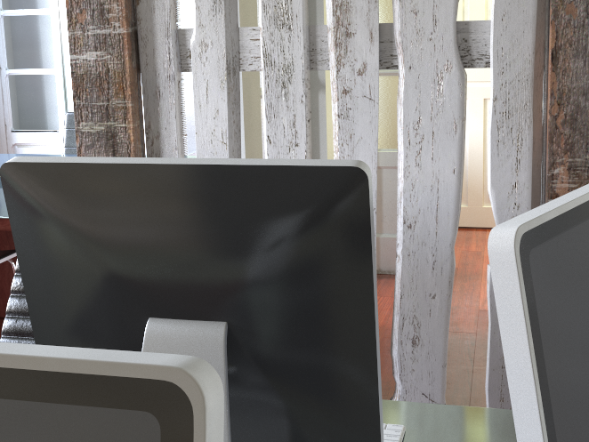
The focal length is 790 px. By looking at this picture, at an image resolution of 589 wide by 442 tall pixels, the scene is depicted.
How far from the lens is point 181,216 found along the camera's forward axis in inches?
38.3

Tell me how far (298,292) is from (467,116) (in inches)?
183

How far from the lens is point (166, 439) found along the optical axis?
1.19 feet

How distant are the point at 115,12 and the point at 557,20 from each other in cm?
115

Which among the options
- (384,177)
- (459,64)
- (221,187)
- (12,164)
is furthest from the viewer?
(384,177)

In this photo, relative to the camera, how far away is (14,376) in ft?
1.25

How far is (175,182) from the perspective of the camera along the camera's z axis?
0.97 m

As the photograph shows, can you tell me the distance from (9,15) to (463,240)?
3656mm

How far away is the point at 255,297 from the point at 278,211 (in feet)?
0.38

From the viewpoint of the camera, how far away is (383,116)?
4.38 m

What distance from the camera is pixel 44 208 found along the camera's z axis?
1.02 m

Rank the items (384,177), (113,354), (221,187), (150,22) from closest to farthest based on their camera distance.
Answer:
(113,354), (221,187), (150,22), (384,177)

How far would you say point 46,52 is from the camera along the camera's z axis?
6.14m

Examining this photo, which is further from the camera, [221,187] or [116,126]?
[116,126]

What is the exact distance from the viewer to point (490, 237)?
60cm

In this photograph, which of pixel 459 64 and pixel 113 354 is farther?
pixel 459 64

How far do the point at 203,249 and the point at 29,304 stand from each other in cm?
29

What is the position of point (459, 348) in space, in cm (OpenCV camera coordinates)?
(73, 56, 349)

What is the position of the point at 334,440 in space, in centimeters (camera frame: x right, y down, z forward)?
(5, 29, 106)

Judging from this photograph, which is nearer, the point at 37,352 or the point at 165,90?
the point at 37,352

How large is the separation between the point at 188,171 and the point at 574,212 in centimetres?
47

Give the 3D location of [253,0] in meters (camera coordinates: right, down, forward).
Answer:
(-0.13, -0.70, 2.46)

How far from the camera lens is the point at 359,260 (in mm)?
950
